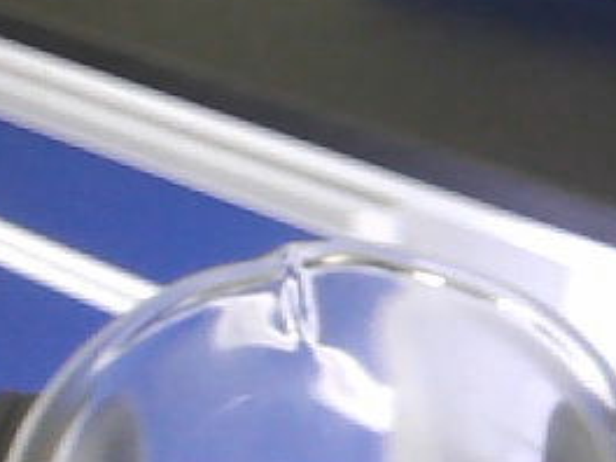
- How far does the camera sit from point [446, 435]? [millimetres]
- 121 millimetres
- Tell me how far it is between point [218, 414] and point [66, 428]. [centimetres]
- 1.8 centimetres
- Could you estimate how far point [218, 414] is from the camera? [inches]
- 4.8 inches
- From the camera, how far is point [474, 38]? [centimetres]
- 55.4 centimetres
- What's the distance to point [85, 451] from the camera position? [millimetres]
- 109 millimetres
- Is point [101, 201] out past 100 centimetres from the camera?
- no
